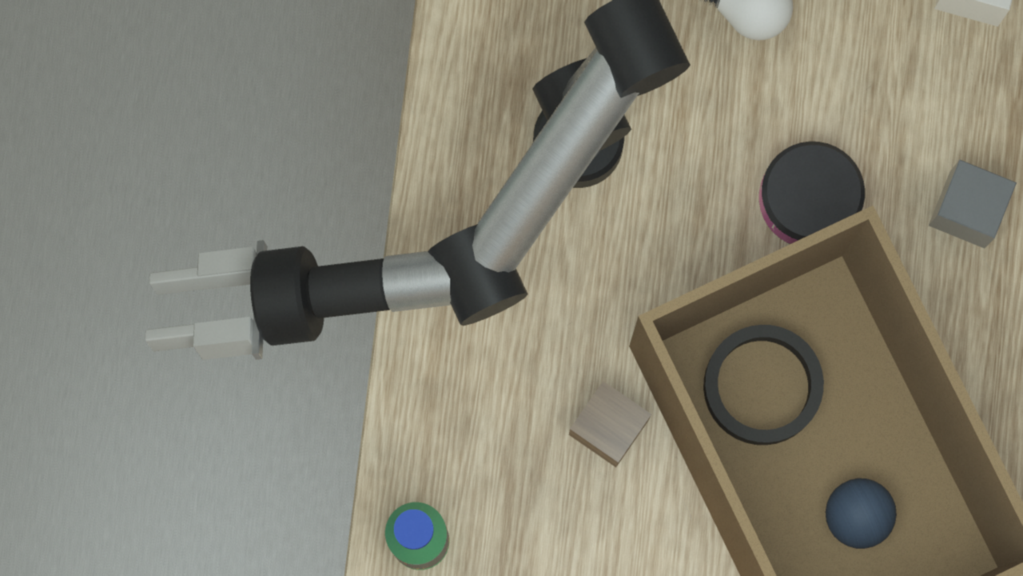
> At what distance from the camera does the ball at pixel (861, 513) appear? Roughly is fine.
around 2.1 m
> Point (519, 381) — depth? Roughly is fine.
around 2.2 m
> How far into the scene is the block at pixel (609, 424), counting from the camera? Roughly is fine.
around 2.1 m
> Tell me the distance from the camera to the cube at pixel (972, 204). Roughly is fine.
around 2.1 m
